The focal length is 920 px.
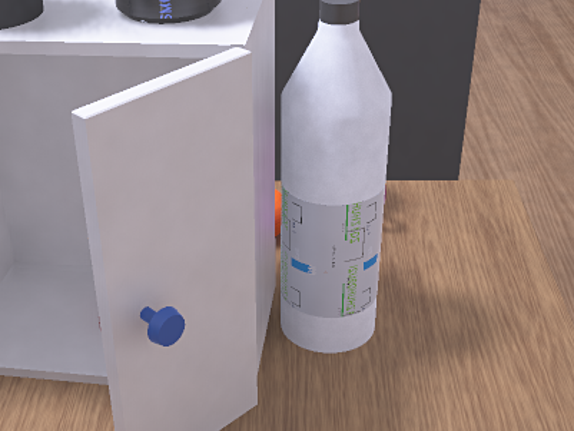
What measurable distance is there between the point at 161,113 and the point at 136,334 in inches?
6.23

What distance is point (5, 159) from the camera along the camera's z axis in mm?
884

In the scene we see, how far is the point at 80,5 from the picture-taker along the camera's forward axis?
70.1cm

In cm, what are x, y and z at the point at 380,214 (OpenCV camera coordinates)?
(7.8, -0.1, 79.2)

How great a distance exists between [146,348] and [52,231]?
32.2cm

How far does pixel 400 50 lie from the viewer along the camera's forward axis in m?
1.410

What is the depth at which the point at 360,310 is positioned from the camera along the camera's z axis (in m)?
0.825

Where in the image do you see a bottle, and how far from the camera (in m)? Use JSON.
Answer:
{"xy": [332, 183], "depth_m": 0.749}

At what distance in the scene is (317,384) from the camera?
2.633 feet

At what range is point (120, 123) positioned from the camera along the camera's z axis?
551mm

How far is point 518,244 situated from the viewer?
3.271ft

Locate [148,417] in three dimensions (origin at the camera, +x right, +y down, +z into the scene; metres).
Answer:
(-0.103, 0.150, 0.672)

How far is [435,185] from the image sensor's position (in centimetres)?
110.5

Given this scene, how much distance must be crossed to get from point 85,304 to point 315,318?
0.757ft
